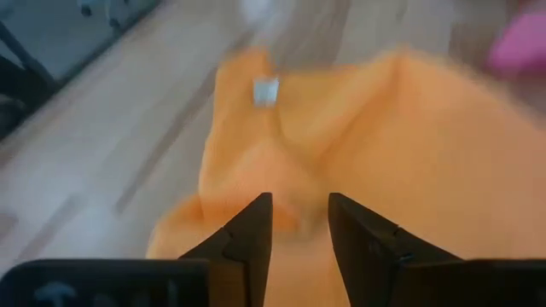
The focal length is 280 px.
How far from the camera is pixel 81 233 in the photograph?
6.85 inches

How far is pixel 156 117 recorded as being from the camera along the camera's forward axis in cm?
22.8

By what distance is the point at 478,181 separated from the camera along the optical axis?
167 mm

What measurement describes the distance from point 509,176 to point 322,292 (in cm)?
13.4

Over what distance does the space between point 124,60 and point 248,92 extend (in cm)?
15.9

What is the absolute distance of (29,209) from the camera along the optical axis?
0.188 m

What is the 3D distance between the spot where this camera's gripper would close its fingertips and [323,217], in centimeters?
5.7

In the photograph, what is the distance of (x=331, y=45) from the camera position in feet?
0.851

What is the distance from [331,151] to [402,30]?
0.531 ft

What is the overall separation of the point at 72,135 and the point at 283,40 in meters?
0.206

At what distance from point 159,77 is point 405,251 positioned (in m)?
0.258

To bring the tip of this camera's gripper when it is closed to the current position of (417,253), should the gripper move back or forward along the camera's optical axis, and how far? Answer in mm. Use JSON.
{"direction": "back", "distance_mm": 49}

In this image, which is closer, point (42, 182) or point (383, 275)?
point (383, 275)

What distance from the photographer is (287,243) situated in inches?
6.11

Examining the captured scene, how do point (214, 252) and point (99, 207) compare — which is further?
point (99, 207)

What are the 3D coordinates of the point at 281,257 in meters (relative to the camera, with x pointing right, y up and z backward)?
(0.004, -0.056, -0.153)

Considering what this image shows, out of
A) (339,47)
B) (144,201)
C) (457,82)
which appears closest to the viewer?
(144,201)

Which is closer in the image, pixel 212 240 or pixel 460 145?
pixel 212 240

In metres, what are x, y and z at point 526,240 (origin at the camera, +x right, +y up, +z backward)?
(0.134, -0.045, -0.146)

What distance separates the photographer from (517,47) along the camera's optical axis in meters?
0.211

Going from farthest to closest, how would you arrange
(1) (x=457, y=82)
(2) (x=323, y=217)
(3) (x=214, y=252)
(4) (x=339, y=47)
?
(4) (x=339, y=47) > (1) (x=457, y=82) > (2) (x=323, y=217) > (3) (x=214, y=252)

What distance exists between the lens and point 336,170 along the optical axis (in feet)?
0.593

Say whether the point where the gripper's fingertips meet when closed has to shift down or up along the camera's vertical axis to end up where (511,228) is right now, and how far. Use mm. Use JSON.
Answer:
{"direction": "down", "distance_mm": 21}

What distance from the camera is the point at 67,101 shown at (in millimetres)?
251

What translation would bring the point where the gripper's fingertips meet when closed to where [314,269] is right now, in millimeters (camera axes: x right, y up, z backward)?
(11, -43, -39)

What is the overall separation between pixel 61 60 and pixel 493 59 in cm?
40.7

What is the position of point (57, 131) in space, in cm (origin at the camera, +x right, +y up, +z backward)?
(-18.2, 2.0, -23.0)
